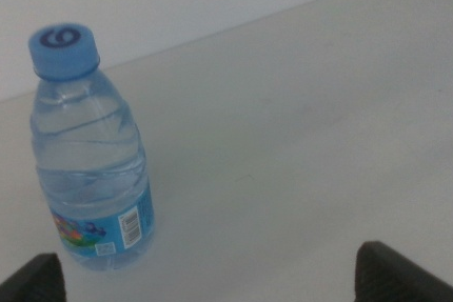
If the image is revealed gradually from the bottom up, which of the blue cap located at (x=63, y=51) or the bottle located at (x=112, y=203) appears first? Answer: The bottle.
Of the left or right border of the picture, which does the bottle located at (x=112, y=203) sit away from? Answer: Right.
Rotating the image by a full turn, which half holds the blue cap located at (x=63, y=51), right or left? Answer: Left.
